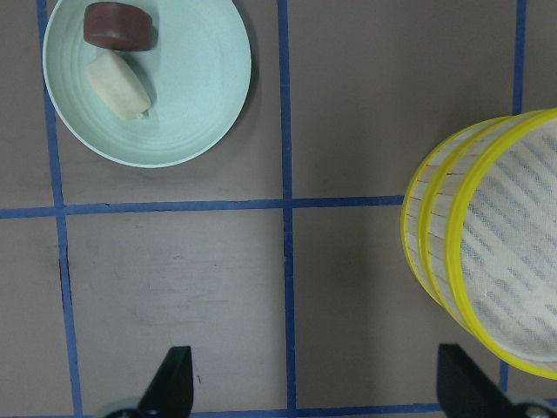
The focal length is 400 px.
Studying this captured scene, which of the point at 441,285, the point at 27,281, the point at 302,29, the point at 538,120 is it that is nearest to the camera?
the point at 538,120

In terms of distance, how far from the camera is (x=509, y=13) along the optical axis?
0.41m

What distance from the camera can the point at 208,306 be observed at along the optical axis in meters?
0.44

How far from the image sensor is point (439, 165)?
0.37 metres

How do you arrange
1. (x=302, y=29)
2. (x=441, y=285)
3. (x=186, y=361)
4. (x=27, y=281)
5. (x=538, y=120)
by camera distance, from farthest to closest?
(x=27, y=281)
(x=302, y=29)
(x=441, y=285)
(x=538, y=120)
(x=186, y=361)

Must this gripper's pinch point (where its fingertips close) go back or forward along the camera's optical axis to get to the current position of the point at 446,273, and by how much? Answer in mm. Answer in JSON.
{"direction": "forward", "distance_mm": 161}

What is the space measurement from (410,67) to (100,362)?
0.46 meters

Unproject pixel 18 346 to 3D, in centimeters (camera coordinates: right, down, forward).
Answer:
(-29.1, 15.2, 44.2)

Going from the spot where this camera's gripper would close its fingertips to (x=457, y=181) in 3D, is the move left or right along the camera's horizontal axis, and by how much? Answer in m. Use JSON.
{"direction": "right", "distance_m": 0.128}

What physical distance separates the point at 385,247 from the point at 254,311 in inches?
6.21

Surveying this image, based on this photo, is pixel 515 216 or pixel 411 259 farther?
pixel 411 259

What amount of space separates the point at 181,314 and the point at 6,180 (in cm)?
23.2

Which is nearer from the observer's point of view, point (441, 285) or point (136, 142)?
point (441, 285)

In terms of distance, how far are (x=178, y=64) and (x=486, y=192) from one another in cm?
31.5

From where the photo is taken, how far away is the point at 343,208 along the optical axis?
1.406ft

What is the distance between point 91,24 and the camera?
372mm

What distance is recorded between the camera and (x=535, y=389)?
453mm

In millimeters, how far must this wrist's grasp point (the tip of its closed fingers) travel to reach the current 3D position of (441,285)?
217

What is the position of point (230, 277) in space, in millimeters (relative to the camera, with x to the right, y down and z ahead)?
(-56, 75, 436)

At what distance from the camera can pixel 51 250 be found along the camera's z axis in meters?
0.43

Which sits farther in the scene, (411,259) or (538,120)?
(411,259)

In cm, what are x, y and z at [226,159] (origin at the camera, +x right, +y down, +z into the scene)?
(-5.8, -5.1, 42.2)

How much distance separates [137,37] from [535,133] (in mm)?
364

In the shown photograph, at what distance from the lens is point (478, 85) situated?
41.5 centimetres

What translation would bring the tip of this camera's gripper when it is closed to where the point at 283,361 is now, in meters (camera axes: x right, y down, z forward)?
(-0.011, 0.112, 0.287)

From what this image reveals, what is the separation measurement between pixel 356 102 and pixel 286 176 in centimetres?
10.5

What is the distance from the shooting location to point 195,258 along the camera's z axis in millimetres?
433
